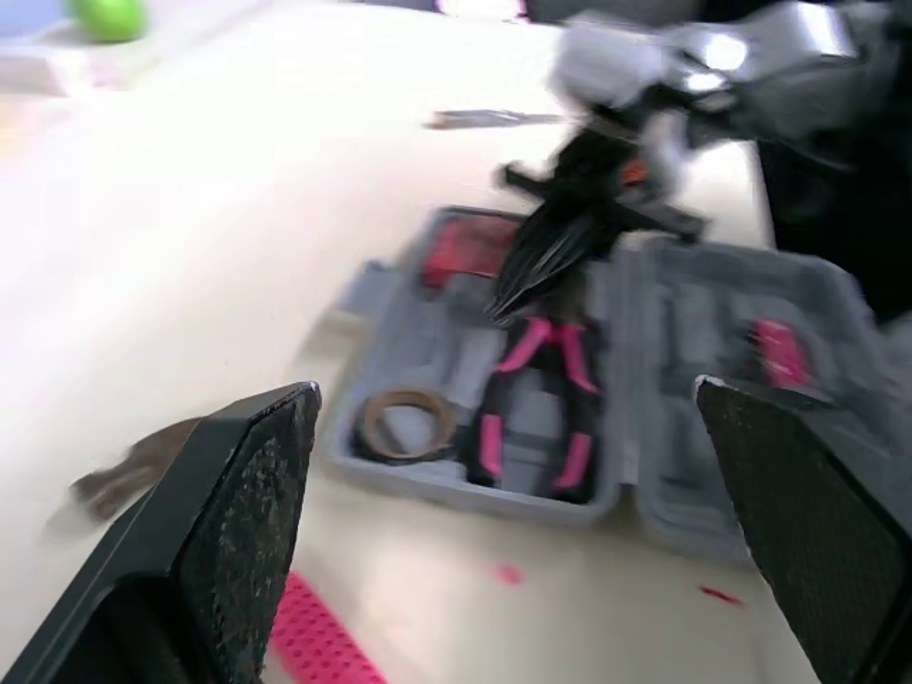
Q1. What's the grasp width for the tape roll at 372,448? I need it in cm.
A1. 4.6 cm

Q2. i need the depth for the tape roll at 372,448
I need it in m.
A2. 0.241 m

